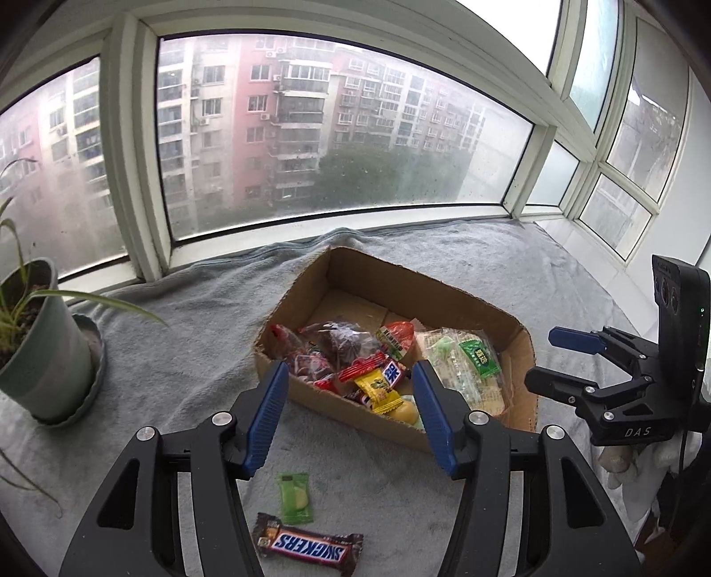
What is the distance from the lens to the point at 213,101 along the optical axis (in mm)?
227

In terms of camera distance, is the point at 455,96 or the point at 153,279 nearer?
the point at 153,279

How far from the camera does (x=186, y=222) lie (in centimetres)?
31.5

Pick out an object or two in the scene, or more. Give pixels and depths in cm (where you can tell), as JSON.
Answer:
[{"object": "small green candy", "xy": [294, 497], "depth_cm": 16.8}, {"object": "potted plant", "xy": [42, 355]}, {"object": "grey blanket", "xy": [187, 355], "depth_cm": 24.0}, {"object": "cardboard box", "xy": [511, 318], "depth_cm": 27.9}]

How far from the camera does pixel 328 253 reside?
305 mm

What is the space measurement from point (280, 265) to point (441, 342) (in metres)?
0.23

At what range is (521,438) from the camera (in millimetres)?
65

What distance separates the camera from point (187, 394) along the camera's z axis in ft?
0.70

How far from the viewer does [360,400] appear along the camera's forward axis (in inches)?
8.88

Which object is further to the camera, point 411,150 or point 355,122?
point 411,150

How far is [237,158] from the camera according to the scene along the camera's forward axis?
0.980 ft

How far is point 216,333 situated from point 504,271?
1.615ft

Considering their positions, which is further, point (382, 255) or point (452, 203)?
point (452, 203)

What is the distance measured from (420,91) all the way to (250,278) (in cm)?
39.2

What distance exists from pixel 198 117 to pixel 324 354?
0.30m

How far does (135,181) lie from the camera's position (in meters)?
0.20

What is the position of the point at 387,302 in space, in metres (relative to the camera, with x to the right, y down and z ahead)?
(0.046, 0.009, 0.329)

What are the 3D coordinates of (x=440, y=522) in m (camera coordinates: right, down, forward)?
(0.078, 0.196, 0.166)
